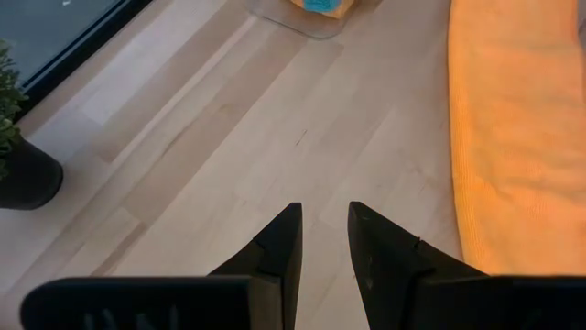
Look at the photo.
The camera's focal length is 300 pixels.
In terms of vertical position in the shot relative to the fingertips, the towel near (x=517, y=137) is further up.
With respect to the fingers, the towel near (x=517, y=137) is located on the right.
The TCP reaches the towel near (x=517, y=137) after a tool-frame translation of 236 mm to the right, 24 mm down and 222 mm forward.
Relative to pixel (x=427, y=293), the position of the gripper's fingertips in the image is higher.
